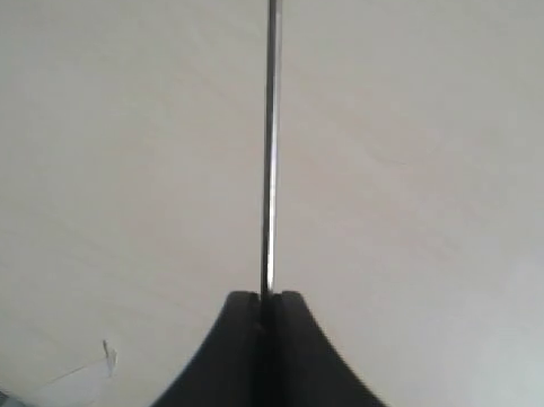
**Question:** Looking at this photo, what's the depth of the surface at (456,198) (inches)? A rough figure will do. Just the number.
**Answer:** 12

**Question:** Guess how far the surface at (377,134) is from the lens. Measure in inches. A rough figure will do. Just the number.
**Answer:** 12

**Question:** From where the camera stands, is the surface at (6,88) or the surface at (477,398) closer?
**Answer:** surface at (6,88)

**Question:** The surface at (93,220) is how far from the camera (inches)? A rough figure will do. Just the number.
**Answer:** 11

